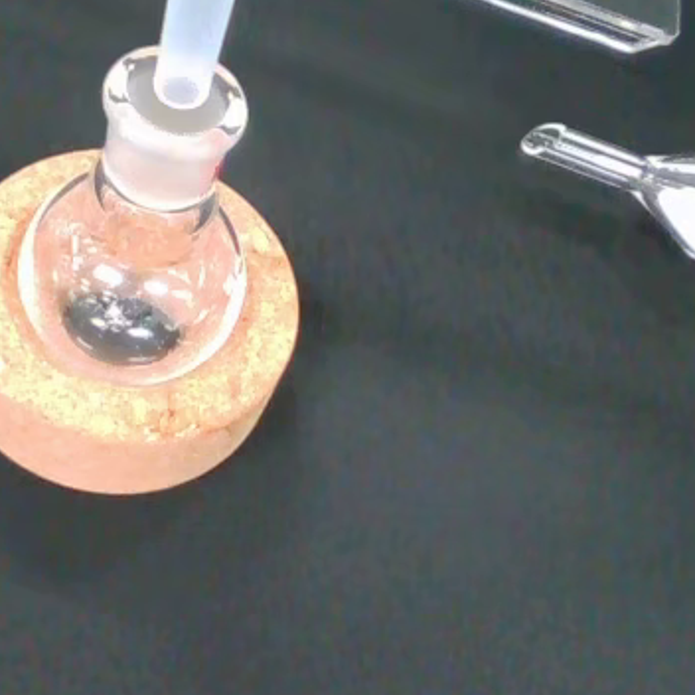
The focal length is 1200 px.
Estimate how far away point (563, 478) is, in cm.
31.7
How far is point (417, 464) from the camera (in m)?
0.306
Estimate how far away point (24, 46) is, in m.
0.337
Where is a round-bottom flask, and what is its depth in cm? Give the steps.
Pixel: (131, 259)
Opposite edges: (55, 193), (239, 246)
Apparent span = sqrt((239 - 55)^2 + (246 - 193)^2) = 191 px
Real span ≈ 4.2 cm
Depth = focal length * real span / apparent span = 1200 * 4.2 / 191 = 26.4 cm
